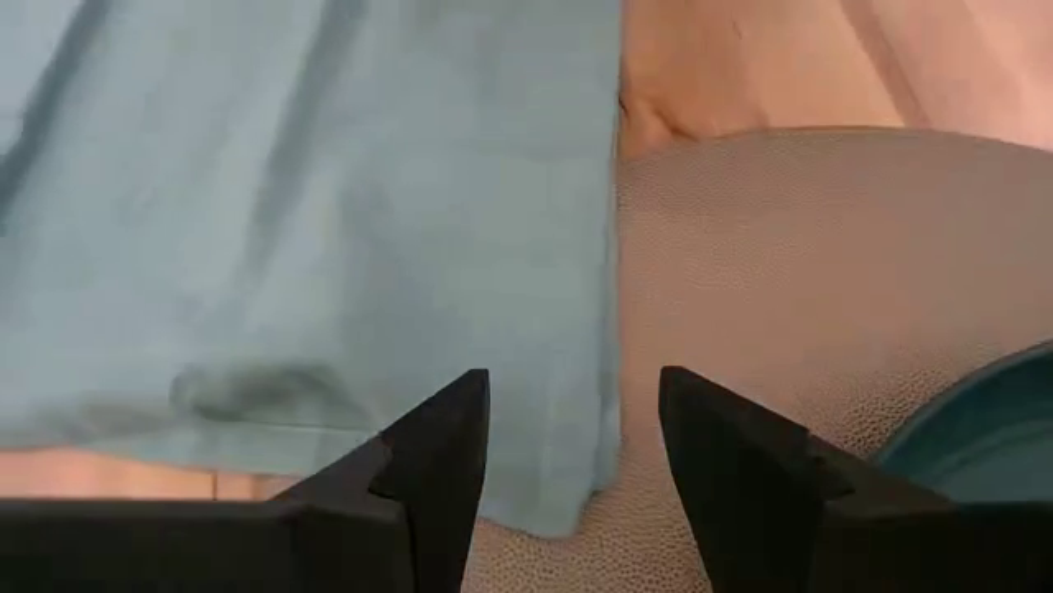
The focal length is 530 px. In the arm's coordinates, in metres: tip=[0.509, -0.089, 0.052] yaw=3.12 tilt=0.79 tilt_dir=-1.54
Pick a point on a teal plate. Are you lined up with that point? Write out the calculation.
Teal plate: pixel (971, 447)
Where the gripper would land if it went straight down: (575, 437)
Gap right in the image ≈ 0.105 m
Gap up in the image ≈ -0.005 m
Image right, in the arm's axes = (cos(yaw), sin(yaw)) = (cos(3.12), sin(3.12)) = (-1.000, 0.022)
Image up, in the arm's axes = (-sin(yaw), cos(yaw)) = (-0.022, -1.000)
Move = gap right × image right + gap up × image up = 0.105 × (-1.000, 0.022) + (-0.005) × (-0.022, -1.000) = (-0.105, 0.007) m
Target = tip + move = (0.509, -0.089) + (-0.105, 0.007) = (0.404, -0.082) m
Distance to move = √((-0.105)² + 0.007²) = 0.105 m
Lined up (within 0.02 m)? 0.105 ≥ 0.02, so no
